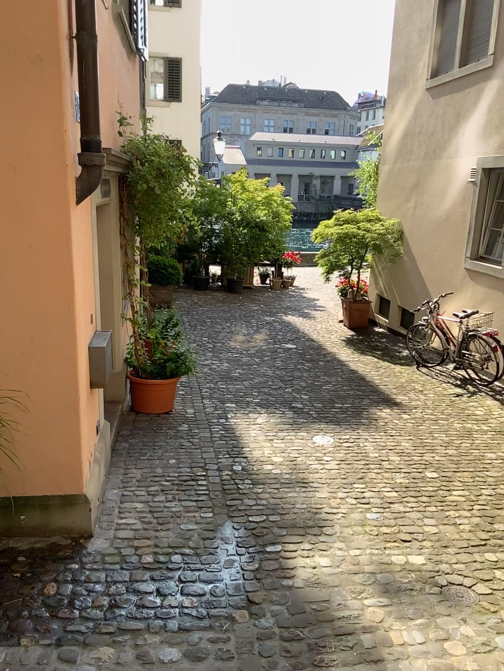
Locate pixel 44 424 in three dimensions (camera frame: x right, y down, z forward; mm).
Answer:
(-1178, 516, 3162)

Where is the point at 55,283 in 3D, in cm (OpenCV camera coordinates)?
(-104, -27, 294)

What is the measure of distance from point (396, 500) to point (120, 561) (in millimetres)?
1946

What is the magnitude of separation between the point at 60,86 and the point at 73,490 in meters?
2.23

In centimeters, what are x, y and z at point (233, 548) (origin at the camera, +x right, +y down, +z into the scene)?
(-11, 127, 330)

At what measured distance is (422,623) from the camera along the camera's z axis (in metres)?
2.73

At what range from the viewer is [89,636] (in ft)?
8.44

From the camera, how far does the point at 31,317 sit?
9.82 feet

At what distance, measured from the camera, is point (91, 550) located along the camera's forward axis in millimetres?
3189

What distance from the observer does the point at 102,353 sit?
3875mm

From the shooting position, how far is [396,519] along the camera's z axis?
3.71 metres

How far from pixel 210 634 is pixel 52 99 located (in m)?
2.67

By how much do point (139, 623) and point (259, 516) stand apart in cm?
118

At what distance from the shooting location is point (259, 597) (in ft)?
9.50

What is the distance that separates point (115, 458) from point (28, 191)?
2.31 metres

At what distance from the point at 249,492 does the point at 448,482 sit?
1549mm

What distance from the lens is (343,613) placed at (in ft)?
9.20

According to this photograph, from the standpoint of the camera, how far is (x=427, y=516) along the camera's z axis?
3.77m
